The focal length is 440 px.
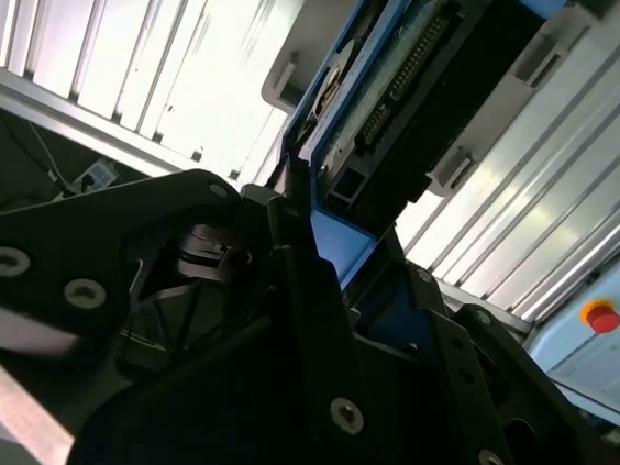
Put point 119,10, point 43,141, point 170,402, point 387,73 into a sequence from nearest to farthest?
point 170,402
point 387,73
point 119,10
point 43,141

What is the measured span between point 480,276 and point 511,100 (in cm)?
19.8

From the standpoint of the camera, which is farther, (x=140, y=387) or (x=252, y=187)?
(x=252, y=187)

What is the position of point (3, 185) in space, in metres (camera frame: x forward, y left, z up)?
(1.304, 0.933, 0.144)

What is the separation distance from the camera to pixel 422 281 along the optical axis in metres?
0.121

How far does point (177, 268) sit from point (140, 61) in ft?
1.086

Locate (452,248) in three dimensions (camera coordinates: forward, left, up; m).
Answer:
(0.473, -0.154, -0.018)

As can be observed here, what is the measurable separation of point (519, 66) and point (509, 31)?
0.318m

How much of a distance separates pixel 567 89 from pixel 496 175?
0.095m

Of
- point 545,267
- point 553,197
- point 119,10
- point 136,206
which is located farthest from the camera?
point 545,267

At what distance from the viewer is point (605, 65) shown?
0.375m

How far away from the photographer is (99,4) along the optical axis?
1.139ft

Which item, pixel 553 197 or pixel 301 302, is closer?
pixel 301 302

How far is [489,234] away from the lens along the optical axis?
46.2cm

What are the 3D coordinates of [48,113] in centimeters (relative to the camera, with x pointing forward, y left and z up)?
(39.2, 23.9, 10.9)

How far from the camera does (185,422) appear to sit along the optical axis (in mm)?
60

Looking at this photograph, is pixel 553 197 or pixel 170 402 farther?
pixel 553 197

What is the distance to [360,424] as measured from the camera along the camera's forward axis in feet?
0.208

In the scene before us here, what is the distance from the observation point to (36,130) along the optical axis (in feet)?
4.004

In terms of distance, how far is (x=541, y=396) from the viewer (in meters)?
0.098

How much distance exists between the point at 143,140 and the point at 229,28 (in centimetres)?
13.1

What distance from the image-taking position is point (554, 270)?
0.487 m

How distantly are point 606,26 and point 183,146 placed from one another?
0.379m
